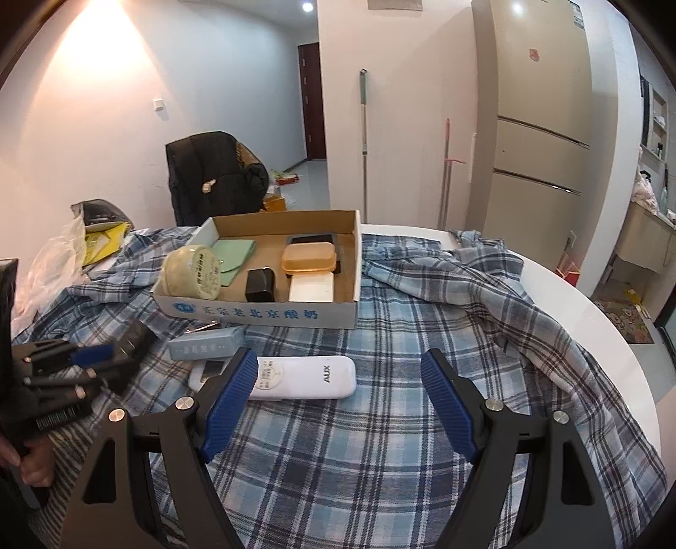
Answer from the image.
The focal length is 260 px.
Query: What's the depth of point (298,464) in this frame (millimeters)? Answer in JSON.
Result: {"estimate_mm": 151}
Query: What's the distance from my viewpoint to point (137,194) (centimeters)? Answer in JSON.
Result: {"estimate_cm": 139.1}
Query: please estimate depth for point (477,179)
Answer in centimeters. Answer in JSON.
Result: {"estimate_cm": 121.4}
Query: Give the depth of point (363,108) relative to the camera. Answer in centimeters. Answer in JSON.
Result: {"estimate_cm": 129.5}
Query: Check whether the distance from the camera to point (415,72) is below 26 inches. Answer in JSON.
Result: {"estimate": false}
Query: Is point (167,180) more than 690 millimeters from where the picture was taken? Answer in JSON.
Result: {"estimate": true}
